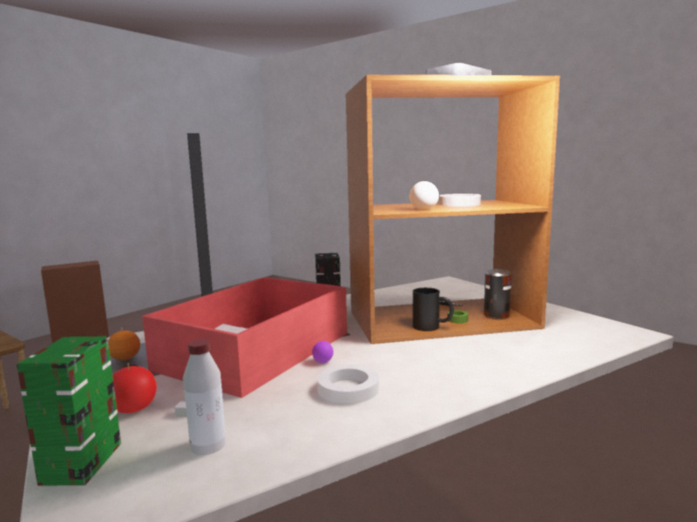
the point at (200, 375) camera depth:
67.8 centimetres
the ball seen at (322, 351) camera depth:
99.0 centimetres
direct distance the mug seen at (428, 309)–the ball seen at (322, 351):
30.2 centimetres
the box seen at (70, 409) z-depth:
61.4 centimetres
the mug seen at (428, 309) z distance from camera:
115.0 centimetres
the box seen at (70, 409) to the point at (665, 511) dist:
205.7 centimetres
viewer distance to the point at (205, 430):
69.1 centimetres
